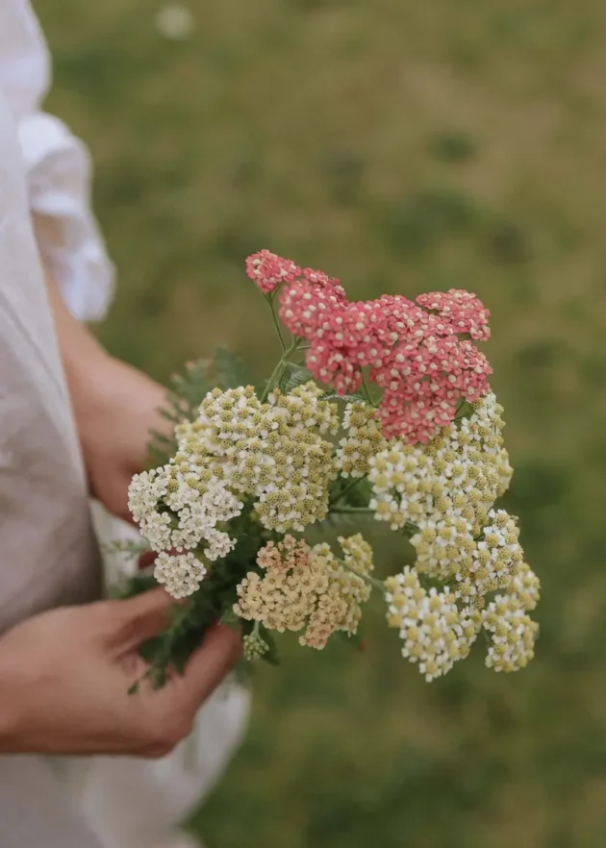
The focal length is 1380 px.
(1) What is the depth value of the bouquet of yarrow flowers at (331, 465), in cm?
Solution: The camera is 73.7 centimeters from the bouquet of yarrow flowers at (331, 465).
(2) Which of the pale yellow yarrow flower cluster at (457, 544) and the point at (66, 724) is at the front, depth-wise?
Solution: The pale yellow yarrow flower cluster at (457, 544) is in front.
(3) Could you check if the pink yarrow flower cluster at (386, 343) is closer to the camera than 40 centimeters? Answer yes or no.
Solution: no
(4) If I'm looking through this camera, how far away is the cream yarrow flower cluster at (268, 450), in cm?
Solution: Its depth is about 72.1 centimeters.
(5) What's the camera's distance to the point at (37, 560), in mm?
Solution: That's 985 millimeters.
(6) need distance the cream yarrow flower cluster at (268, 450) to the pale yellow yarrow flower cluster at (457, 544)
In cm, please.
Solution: Best guess: 11.0 centimeters.
